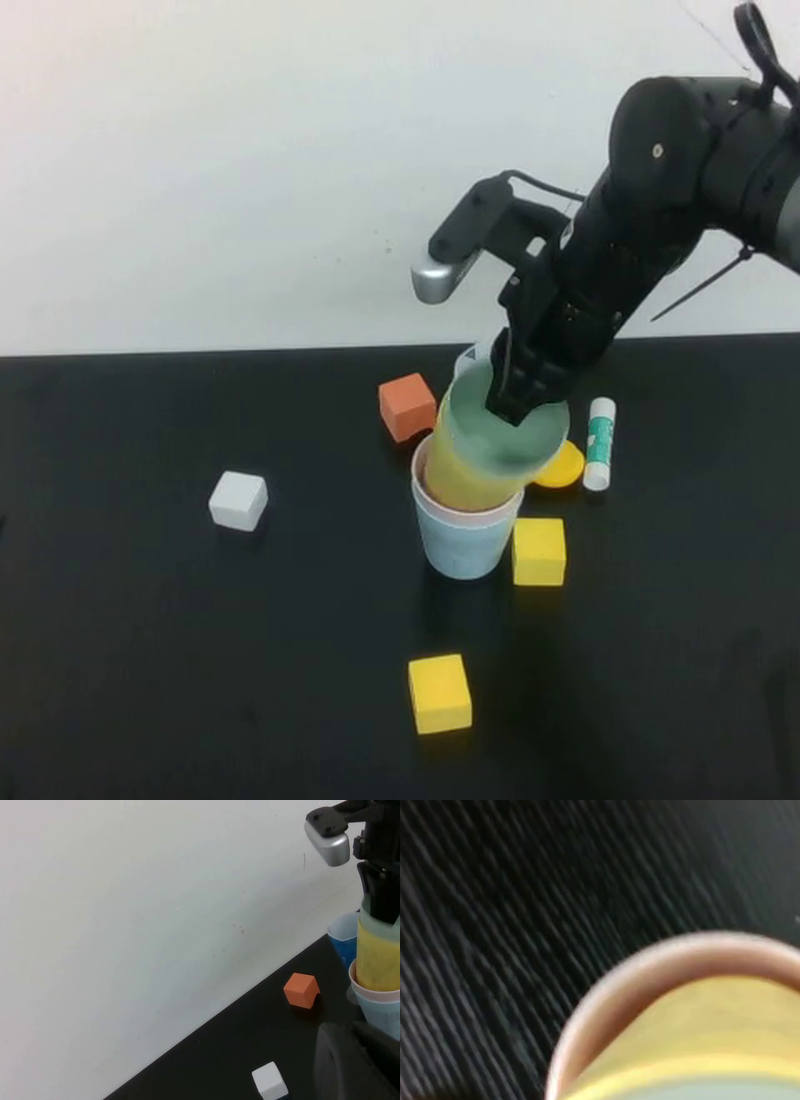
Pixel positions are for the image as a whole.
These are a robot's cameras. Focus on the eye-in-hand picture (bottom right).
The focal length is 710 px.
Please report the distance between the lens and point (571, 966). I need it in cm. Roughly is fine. 27 cm
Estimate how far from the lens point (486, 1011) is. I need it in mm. 272 mm
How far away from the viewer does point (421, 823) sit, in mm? 282 mm
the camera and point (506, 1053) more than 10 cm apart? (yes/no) yes
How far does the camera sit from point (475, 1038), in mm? 271 mm
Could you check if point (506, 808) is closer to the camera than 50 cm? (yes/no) yes
